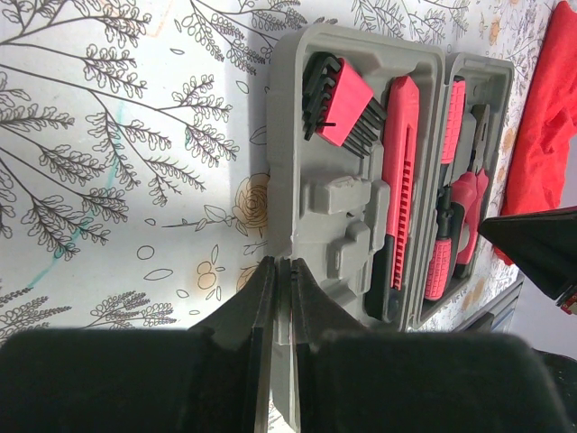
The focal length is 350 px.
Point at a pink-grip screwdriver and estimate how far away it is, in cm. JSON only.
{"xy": [439, 265], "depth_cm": 27.7}
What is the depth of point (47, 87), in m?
0.097
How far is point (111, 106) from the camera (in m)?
0.109
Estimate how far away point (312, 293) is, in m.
0.101
